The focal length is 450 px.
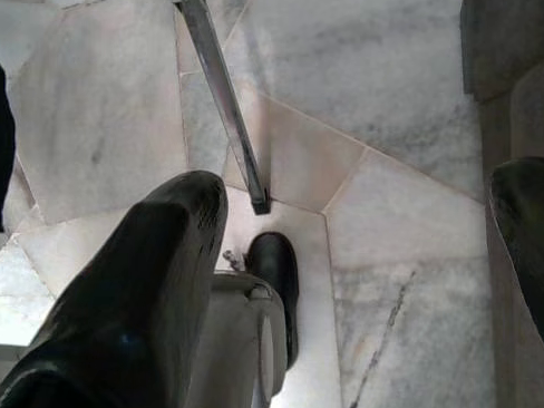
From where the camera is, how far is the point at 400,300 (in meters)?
0.620

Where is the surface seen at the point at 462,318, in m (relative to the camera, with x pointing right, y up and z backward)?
(0.260, -0.156, -0.614)

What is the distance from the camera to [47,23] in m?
0.649

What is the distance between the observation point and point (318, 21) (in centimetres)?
61.5

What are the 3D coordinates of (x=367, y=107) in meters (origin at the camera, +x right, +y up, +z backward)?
(0.132, 0.135, -0.613)

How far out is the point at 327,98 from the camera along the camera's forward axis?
0.618 meters

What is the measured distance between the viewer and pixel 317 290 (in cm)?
63.0

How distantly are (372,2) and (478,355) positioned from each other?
1.669 feet

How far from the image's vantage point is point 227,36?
2.048ft

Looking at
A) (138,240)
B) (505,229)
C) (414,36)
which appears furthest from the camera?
(414,36)

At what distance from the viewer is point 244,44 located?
623mm

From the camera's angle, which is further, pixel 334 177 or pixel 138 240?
pixel 334 177

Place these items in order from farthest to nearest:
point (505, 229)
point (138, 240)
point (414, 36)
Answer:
point (414, 36), point (505, 229), point (138, 240)

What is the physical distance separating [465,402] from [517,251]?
25.00 inches

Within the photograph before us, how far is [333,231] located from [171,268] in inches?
22.36

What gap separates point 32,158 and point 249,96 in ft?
1.077

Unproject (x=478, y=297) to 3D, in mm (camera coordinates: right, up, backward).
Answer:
(281, -126, -607)

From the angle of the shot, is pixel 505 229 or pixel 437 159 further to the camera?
pixel 437 159

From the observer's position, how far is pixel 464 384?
0.621 m

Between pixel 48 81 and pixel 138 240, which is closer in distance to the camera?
pixel 138 240

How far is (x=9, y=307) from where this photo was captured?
67.6 centimetres

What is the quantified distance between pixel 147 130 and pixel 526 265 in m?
0.612

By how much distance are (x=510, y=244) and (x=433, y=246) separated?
0.550 metres
